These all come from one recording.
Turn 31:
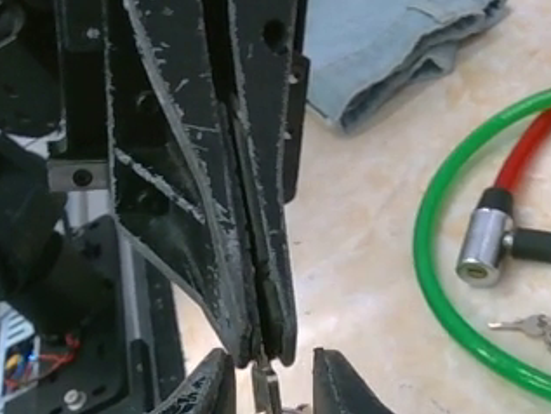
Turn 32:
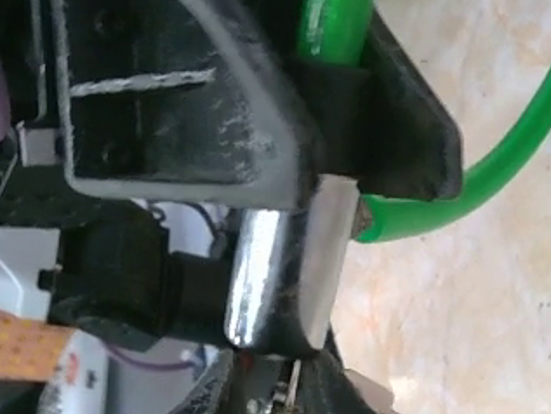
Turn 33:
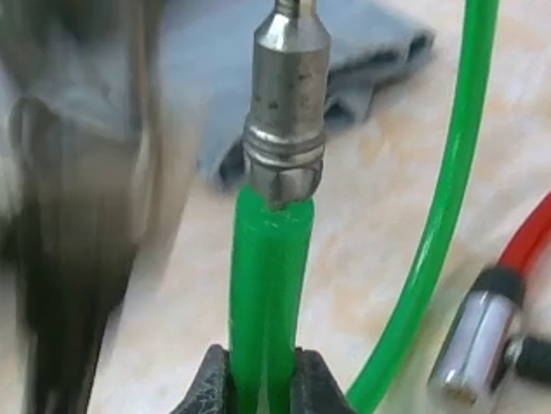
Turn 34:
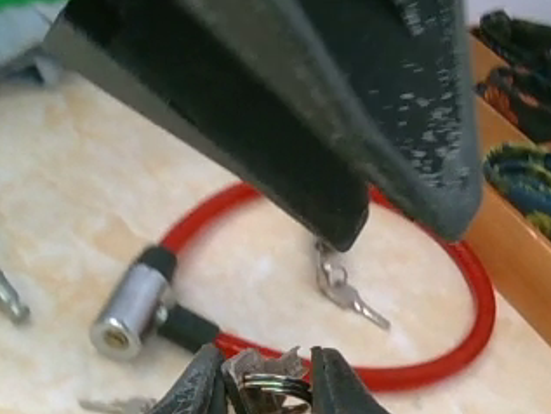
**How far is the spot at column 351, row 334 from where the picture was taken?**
14.3 inches

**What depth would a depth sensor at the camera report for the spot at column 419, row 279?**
16.4 inches

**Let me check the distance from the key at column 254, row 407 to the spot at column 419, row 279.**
11.8 inches

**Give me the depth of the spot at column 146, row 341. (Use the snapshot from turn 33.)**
12.9 inches

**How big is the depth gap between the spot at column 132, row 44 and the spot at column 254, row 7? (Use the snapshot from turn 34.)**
1.7 inches

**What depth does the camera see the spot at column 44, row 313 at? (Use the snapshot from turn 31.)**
19.0 inches

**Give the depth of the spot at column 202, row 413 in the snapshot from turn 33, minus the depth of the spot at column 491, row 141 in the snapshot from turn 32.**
-8.6 inches

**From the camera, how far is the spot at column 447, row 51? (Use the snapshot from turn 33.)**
17.6 inches

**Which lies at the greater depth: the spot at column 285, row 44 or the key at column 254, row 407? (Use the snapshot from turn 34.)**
the key at column 254, row 407

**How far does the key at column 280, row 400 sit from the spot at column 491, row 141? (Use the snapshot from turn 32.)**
8.3 inches

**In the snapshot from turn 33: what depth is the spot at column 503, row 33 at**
17.4 inches

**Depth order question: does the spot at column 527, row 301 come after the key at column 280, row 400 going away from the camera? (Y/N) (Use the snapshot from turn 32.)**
Y

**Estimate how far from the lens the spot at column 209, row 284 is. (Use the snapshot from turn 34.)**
14.2 inches

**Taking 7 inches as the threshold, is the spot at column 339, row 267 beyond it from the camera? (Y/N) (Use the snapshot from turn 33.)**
Y

